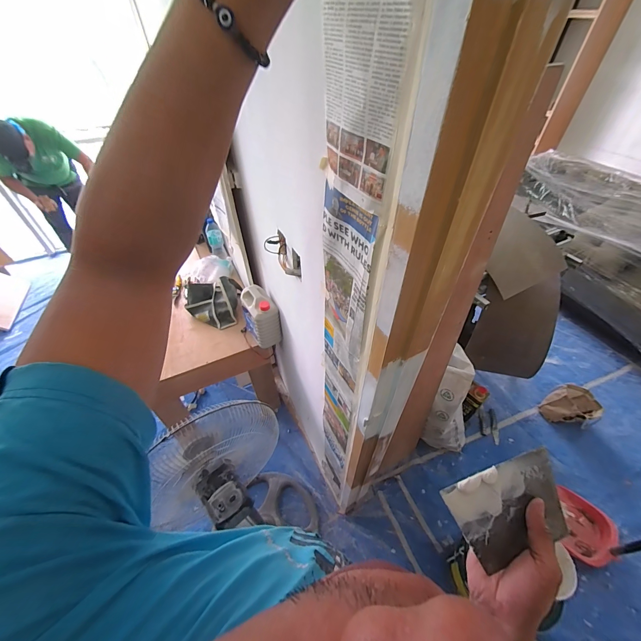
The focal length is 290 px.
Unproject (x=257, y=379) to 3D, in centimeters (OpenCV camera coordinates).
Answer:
(-31.7, 30.0, 149.1)

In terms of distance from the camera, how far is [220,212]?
1300 mm

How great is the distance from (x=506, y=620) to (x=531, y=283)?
4.116 ft

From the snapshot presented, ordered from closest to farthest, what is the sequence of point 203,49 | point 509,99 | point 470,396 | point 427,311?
point 203,49
point 509,99
point 427,311
point 470,396

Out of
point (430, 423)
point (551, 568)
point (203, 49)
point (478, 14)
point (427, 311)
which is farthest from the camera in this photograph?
point (430, 423)

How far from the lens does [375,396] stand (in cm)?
59.7

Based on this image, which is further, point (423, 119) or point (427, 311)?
point (427, 311)

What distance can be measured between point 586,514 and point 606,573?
0.688ft

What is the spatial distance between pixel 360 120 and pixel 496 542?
501 millimetres

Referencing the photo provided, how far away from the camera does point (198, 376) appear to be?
1.28m

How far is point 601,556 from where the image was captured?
4.127 ft

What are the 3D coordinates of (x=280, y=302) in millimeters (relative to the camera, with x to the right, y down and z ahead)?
(-160, -72, 1164)

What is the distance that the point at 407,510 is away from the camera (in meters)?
1.39

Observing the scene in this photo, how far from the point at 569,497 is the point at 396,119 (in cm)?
191.9

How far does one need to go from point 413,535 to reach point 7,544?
62.34 inches

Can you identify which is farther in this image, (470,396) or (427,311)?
(470,396)

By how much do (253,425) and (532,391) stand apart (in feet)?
5.83

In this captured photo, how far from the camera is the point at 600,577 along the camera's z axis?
122.2 centimetres

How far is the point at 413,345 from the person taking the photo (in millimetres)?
506

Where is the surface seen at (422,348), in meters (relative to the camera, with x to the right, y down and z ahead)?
(0.183, 0.049, 0.530)

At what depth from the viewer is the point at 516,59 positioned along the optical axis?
0.775 ft

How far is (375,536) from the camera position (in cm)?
134.2

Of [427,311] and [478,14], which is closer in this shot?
[478,14]
